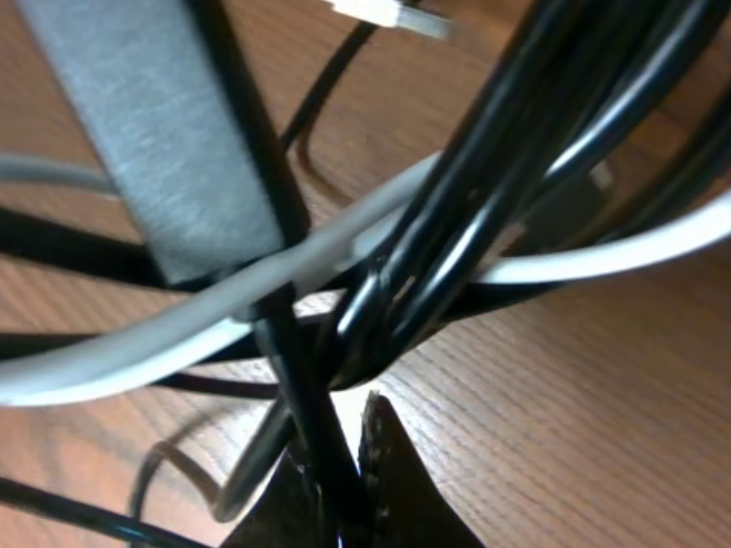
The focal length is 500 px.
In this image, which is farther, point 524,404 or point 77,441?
point 77,441

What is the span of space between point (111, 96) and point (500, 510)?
151mm

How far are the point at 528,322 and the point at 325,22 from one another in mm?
112

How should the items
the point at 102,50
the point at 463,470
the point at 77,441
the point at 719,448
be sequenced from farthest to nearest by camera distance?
the point at 77,441 → the point at 463,470 → the point at 719,448 → the point at 102,50

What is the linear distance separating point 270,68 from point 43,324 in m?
0.150

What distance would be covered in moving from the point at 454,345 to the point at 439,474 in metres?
0.042

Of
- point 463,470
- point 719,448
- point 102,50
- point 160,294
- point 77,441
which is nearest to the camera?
point 102,50

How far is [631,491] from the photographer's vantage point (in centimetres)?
14.2

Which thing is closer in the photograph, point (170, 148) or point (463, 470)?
point (170, 148)

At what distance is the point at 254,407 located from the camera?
179 mm

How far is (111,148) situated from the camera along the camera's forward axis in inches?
2.53

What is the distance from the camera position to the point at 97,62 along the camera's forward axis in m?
0.061

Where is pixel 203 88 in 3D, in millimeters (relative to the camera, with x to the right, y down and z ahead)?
(-21, -24, 63)

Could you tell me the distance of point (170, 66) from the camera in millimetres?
62

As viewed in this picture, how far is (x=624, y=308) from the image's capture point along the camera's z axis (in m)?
0.138

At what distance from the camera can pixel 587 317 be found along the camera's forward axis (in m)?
0.142

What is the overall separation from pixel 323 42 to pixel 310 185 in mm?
46

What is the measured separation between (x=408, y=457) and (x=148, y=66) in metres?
0.063

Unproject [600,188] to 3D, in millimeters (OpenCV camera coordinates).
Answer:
(63, -23, 136)

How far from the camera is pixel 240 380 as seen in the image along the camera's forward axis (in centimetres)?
17.9

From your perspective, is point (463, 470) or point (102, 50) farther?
point (463, 470)

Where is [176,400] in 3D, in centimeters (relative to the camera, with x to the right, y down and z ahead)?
(-7.4, 5.0, 19.1)

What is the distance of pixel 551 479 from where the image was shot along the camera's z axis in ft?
0.486
